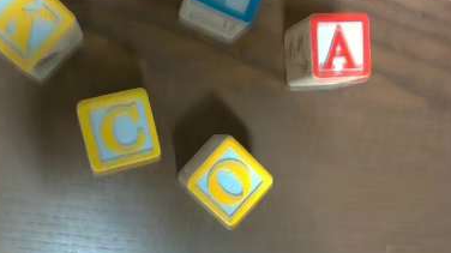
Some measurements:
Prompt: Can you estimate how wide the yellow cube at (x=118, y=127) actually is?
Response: 1.1 in.

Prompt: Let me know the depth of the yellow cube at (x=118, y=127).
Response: 6.4 in.

